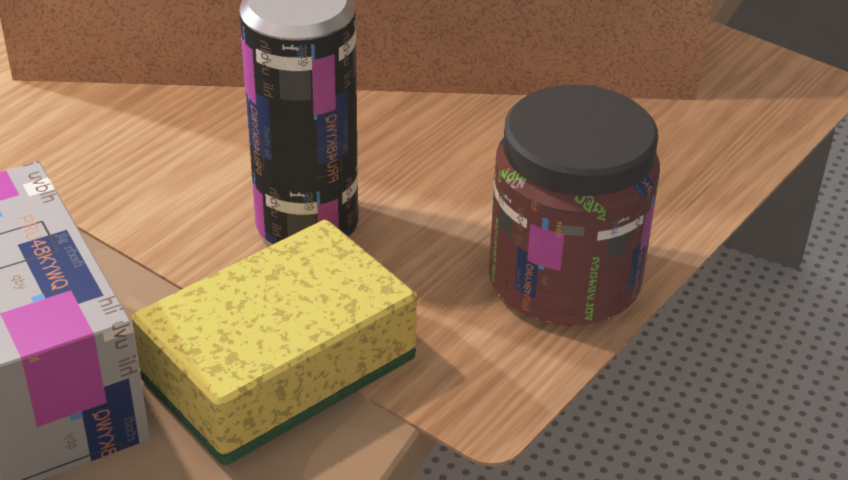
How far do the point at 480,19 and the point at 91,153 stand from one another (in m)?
0.228

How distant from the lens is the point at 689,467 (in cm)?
149.8

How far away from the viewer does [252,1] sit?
652 mm

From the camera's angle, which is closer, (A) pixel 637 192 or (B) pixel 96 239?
(A) pixel 637 192

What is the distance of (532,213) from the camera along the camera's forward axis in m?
0.644

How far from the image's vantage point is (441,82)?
0.831 m

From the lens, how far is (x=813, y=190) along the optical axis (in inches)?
65.59

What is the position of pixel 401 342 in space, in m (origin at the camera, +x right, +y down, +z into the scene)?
(-0.010, 0.047, 0.652)

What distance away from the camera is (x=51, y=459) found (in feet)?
1.984

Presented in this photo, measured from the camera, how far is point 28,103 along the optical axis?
81.9 centimetres

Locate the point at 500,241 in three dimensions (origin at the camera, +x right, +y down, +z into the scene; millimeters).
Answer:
(36, 1, 674)

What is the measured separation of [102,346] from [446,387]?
0.525ft

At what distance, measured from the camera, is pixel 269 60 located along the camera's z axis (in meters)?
0.647

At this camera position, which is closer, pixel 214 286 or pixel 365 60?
pixel 214 286

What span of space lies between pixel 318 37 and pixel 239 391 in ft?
0.533

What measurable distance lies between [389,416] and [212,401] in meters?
0.089

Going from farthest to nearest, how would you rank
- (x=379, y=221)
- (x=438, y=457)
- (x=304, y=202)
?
(x=438, y=457) > (x=379, y=221) > (x=304, y=202)
